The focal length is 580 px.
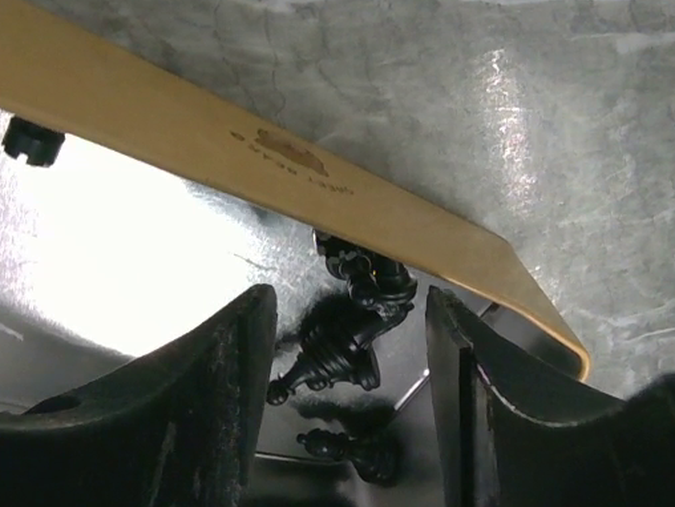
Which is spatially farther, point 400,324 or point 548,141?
point 400,324

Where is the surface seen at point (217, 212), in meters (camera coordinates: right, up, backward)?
(-0.032, 0.011, -0.159)

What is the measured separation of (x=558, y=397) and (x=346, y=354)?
0.352 ft

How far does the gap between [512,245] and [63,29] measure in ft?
0.459

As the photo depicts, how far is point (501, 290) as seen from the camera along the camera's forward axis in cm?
13.6

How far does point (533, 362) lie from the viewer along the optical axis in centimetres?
9.5

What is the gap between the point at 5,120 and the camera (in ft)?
0.437

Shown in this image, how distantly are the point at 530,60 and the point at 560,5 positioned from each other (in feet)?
0.050

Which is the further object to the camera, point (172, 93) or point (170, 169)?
point (172, 93)

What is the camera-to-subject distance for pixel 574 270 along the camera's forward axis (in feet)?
0.658

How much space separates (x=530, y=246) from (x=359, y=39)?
0.304ft

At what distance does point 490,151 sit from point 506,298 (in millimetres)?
53

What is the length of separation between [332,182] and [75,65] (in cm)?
5.7

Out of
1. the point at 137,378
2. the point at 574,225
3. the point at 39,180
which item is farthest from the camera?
the point at 574,225

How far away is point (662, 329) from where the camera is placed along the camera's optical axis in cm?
23.0

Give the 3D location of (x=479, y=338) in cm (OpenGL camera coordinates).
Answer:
(2.6, -1.6, -10.6)

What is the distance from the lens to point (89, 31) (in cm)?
12.7

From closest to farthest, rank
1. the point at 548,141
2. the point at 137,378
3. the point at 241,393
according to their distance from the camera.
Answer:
the point at 137,378, the point at 241,393, the point at 548,141

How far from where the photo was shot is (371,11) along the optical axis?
0.447ft

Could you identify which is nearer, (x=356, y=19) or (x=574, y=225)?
(x=356, y=19)

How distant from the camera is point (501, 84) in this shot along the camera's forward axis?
6.04 inches

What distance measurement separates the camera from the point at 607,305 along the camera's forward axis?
0.215m

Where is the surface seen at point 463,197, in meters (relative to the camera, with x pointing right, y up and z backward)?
(0.038, 0.017, -0.173)
